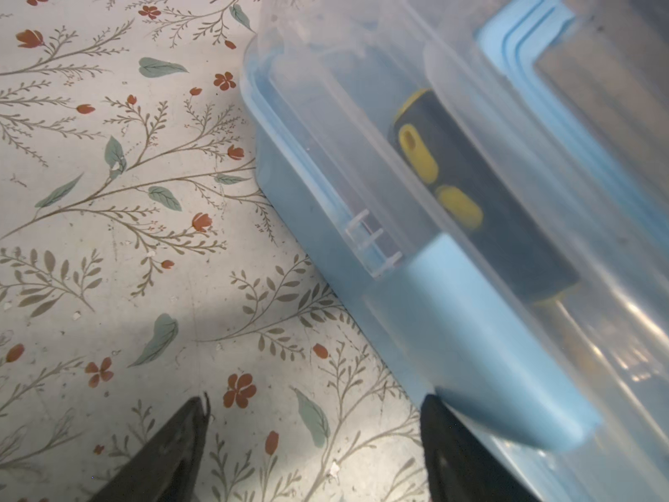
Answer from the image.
I'd like the distance from the camera to the blue side latch located at x=496, y=348. Give it in millimeters.
=> roughly 67 mm
Please tell me the depth of the surface at x=40, y=309 as seen from the camera. Give it in millimeters.
=> roughly 132 mm
From where this photo was taken, how far away is the surface at x=537, y=111? Give it in millimeters.
=> roughly 75 mm
In this image, which is closer: the surface at x=270, y=367 or the surface at x=318, y=189?
=> the surface at x=318, y=189
I want to know how far the surface at x=351, y=199 is from the camera. Give it in millimeters.
=> roughly 109 mm
